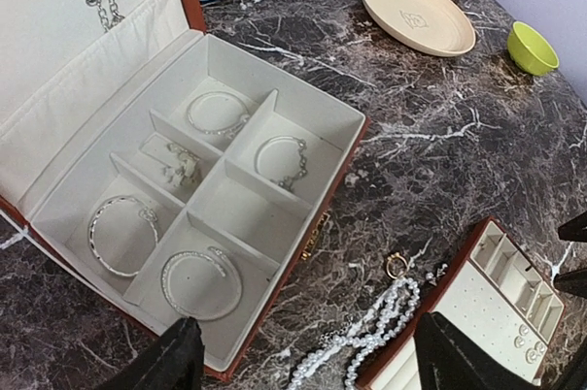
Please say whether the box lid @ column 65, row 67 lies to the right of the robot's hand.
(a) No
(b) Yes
a
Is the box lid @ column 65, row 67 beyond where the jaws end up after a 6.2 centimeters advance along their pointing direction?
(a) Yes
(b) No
a
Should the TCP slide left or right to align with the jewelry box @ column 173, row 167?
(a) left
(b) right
a
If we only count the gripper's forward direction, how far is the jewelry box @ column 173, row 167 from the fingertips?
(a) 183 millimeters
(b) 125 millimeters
a
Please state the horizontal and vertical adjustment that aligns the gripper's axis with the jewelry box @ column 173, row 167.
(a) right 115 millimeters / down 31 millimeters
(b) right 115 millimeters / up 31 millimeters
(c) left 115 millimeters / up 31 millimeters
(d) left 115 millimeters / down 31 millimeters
d
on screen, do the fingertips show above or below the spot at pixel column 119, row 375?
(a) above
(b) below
a
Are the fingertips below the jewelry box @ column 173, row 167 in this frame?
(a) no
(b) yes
b
